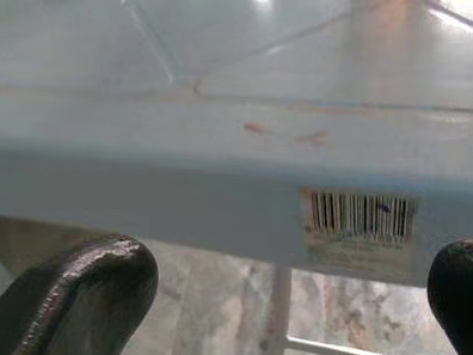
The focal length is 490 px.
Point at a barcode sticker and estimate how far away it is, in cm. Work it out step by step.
Location: (355, 231)
Edges: (304, 228), (414, 237)
Size in the image = sqrt((414 - 304)^2 + (237 - 228)^2) = 110 px
Physical size: about 3.1 cm
Distance from the camera = focal length * physical size / size in the image = 490 * 3.1 / 110 = 13.8 cm
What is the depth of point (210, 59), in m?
0.19
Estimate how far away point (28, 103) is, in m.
0.19
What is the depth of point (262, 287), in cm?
109.7
